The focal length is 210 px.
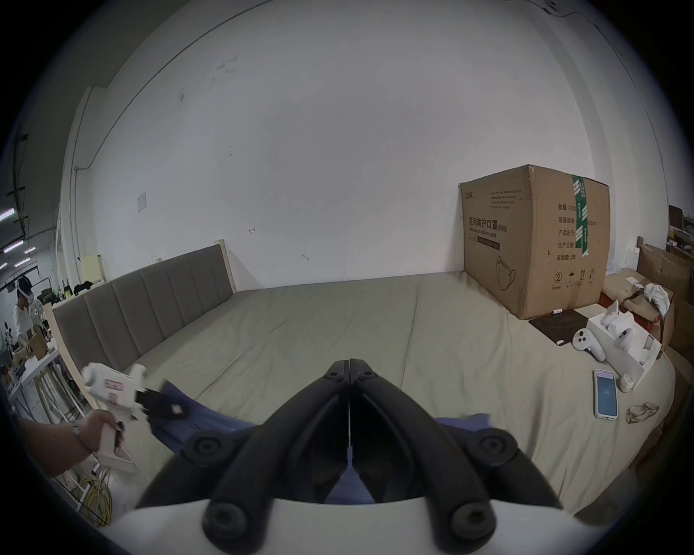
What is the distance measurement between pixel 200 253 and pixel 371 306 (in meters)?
1.036

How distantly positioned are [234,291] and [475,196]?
5.223ft

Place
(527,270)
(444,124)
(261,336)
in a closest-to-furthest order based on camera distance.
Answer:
(527,270)
(261,336)
(444,124)

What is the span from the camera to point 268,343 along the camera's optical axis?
64.4 centimetres

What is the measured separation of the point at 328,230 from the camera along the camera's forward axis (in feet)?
3.755

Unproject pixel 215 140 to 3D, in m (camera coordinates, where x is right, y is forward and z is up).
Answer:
(-0.933, 1.043, 0.975)

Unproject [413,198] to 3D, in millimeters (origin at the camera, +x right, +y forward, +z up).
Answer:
(360, 1023, 428)

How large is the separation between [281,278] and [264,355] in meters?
0.765

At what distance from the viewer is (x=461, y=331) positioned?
1.785ft

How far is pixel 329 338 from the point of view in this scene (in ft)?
2.075

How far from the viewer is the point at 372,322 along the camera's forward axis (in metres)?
0.692

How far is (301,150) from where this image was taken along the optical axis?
101.8 cm

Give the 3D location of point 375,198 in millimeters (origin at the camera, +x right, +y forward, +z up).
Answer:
(155, 1054, 430)

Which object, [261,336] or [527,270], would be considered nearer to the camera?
[527,270]

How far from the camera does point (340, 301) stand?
0.911 m

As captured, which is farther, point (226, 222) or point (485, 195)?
point (226, 222)

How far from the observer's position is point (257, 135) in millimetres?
1011

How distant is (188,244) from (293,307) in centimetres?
117.9

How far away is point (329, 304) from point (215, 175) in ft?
3.947

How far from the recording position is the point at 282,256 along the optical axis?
4.044ft

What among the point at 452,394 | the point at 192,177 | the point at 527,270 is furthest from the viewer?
the point at 192,177

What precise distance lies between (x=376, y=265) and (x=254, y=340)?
2.516 feet

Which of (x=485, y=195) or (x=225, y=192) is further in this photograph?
(x=225, y=192)
